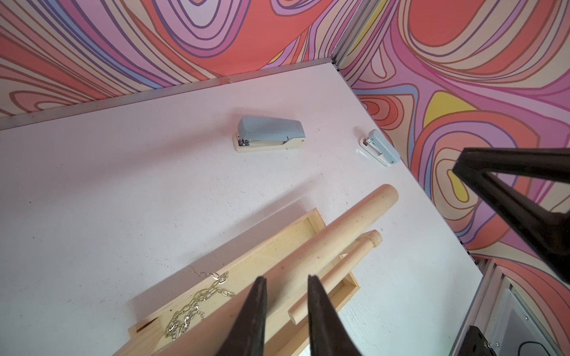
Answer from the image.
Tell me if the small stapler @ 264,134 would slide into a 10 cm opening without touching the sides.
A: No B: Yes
B
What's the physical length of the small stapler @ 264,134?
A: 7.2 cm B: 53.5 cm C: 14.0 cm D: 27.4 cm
C
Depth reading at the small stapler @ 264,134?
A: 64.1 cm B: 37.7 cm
B
